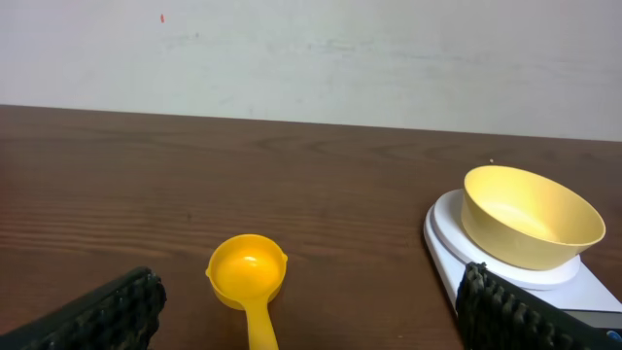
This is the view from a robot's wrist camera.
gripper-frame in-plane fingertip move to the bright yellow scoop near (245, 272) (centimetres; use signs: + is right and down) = -6, 13
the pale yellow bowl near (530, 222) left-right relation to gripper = right
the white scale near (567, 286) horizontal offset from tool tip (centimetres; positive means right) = 23
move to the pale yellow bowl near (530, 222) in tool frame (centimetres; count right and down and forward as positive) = 23, 12, 21
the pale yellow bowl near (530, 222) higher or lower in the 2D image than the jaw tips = higher
